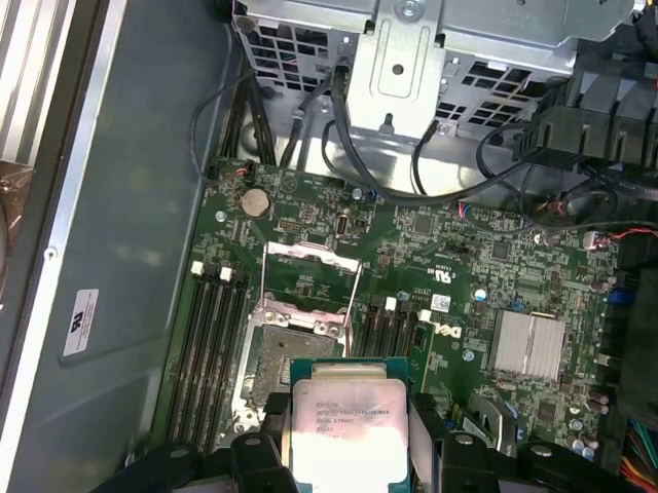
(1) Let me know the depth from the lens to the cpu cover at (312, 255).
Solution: Approximately 30 centimeters.
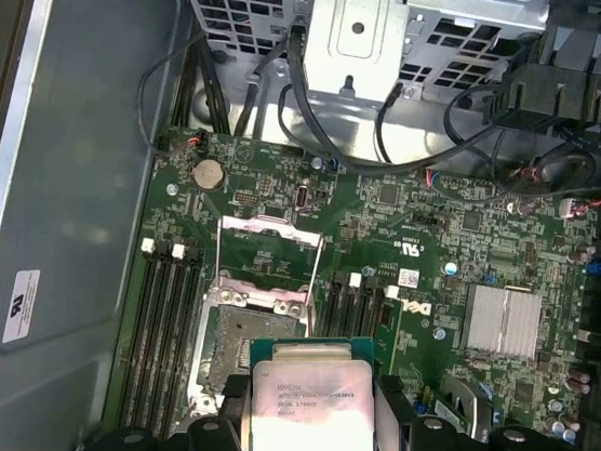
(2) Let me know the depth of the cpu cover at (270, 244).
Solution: Approximately 29 centimeters.
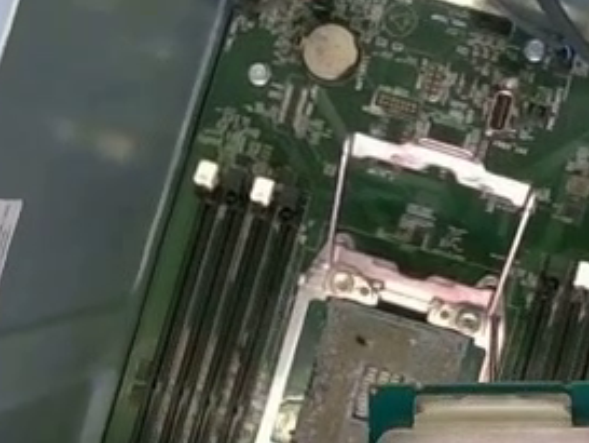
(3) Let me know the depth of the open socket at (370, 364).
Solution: Approximately 31 centimeters.
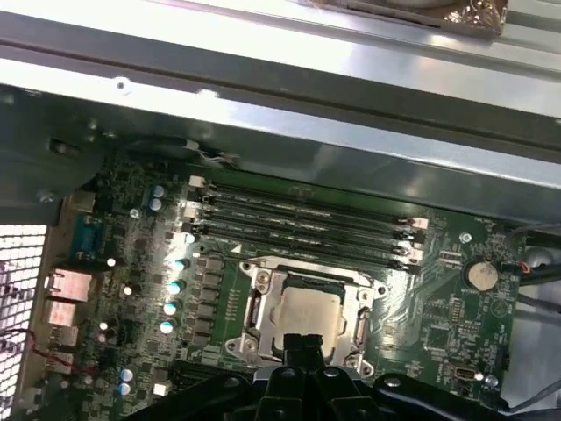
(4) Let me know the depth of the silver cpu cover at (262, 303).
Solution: Approximately 23 centimeters.
